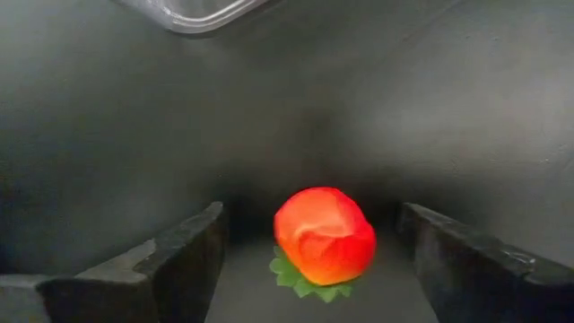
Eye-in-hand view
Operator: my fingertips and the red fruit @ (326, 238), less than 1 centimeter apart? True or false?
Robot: false
